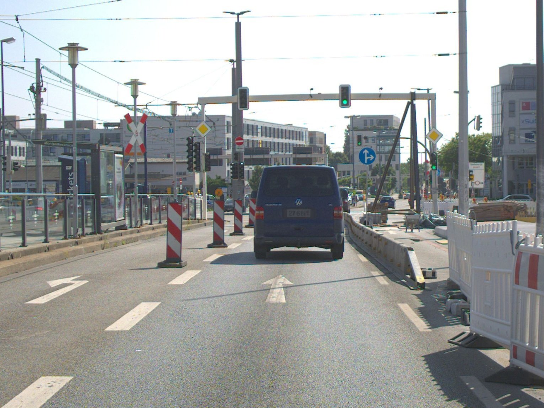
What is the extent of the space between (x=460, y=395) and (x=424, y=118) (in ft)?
155

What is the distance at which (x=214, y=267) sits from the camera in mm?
22315

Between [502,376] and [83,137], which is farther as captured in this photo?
[83,137]

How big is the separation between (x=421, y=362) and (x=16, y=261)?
39.6ft

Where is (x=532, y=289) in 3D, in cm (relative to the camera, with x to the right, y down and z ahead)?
(193, 63, 898)

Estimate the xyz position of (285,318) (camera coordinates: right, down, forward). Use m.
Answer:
(0.15, 1.28, 13.70)

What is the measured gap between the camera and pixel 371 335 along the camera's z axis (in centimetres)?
1228

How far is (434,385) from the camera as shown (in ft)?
30.6

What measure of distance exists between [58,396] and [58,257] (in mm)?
14925

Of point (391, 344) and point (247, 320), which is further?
point (247, 320)

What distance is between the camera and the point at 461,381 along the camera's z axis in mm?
9365

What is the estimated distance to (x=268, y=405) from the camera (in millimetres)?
8256

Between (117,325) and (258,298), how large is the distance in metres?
3.36

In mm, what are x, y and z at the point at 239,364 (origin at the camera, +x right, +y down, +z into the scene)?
(-276, 1333, 10253)

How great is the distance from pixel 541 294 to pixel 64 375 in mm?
3762

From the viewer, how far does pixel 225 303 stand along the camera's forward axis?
51.3 feet

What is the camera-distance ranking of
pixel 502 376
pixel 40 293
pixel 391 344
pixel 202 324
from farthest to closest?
1. pixel 40 293
2. pixel 202 324
3. pixel 391 344
4. pixel 502 376

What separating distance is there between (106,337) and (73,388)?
308 centimetres

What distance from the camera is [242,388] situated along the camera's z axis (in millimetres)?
9022

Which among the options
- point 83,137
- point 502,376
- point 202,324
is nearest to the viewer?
point 502,376

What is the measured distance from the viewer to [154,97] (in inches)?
1478

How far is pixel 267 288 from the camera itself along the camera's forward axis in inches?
701

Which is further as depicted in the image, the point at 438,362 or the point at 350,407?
the point at 438,362
